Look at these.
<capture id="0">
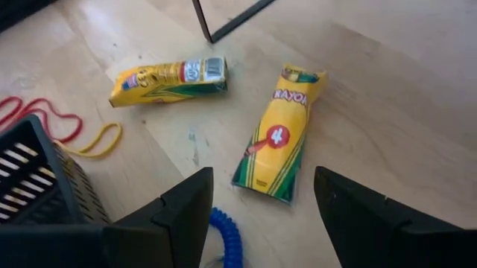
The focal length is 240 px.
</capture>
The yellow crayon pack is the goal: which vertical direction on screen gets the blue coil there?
up
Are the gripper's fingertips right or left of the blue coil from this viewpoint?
right
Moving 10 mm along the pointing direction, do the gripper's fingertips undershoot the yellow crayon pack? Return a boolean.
true
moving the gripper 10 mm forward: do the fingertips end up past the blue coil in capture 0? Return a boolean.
false
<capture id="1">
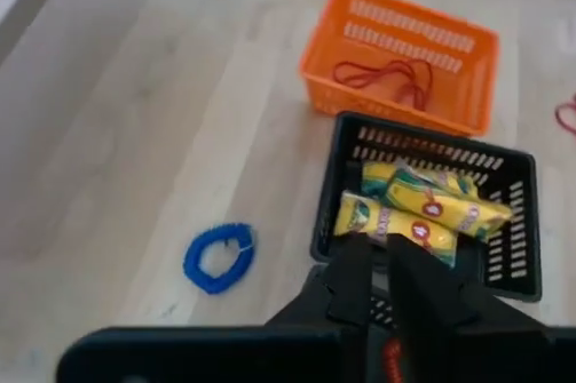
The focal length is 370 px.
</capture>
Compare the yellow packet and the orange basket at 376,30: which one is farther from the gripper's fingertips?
the orange basket
